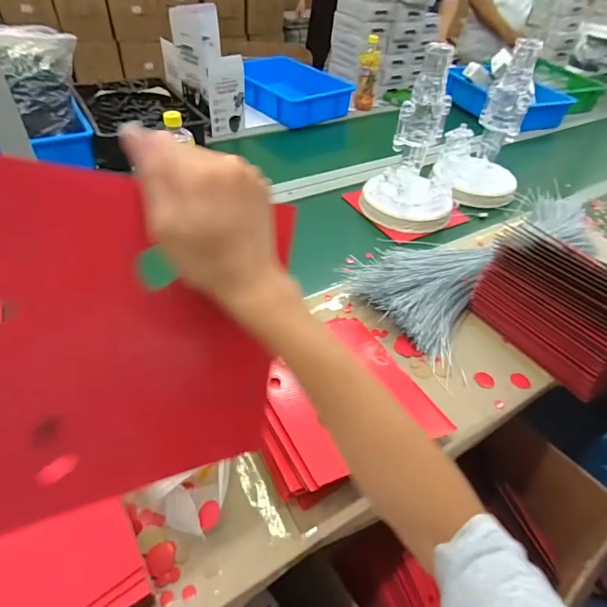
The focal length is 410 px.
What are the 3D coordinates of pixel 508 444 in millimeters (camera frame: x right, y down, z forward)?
(496, 341, 985)

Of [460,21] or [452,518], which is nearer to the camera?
[452,518]

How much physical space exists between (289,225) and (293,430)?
0.241 meters

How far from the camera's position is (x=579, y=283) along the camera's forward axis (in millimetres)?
585

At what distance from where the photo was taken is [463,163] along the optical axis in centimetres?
104.0

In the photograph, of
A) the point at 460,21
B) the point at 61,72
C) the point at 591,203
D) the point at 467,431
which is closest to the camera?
the point at 467,431

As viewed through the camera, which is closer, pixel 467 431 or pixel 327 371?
pixel 327 371

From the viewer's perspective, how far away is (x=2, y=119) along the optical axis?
62.7 centimetres

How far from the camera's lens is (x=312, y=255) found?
1.084 m

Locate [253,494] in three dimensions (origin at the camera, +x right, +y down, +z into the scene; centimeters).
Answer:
(-5.6, 21.5, 45.9)

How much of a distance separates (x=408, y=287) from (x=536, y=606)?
0.490m

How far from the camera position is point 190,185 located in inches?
9.50

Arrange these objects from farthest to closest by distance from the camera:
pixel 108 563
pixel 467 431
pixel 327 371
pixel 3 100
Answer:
pixel 3 100, pixel 467 431, pixel 108 563, pixel 327 371

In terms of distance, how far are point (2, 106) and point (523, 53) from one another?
3.268 feet

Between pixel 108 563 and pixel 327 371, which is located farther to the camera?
pixel 108 563

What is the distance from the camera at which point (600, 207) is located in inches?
41.45

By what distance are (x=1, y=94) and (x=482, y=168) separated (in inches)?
38.89

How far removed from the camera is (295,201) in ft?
3.309

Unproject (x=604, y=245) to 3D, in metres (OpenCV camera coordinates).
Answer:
(0.671, -0.130, 0.911)

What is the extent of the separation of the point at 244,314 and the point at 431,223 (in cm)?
73.9

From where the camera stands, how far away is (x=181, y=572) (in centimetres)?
41.6

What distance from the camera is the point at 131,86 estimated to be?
1226mm

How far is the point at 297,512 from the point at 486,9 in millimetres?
2628
